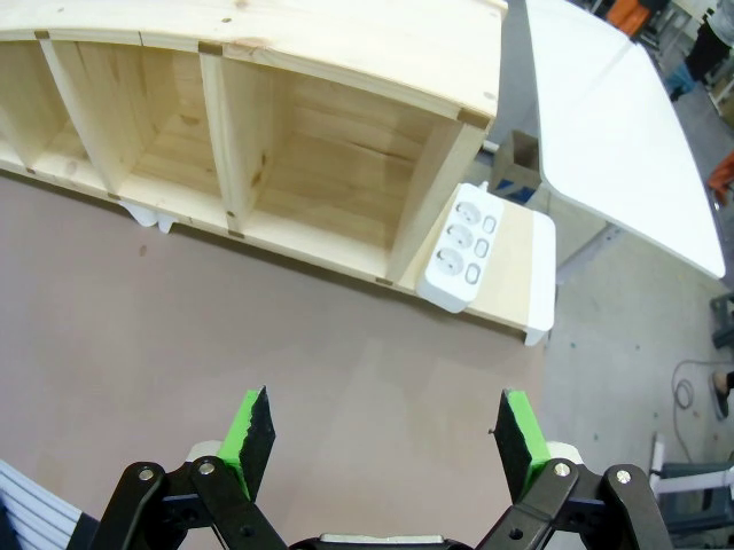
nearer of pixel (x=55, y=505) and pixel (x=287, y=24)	Pixel (x=287, y=24).
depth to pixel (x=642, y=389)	64.4 inches.
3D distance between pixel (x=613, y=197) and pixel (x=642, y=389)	52.6 inches.
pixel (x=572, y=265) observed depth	42.6 inches.
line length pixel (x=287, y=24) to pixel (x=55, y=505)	23.6 inches.
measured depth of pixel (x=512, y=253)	22.5 inches.
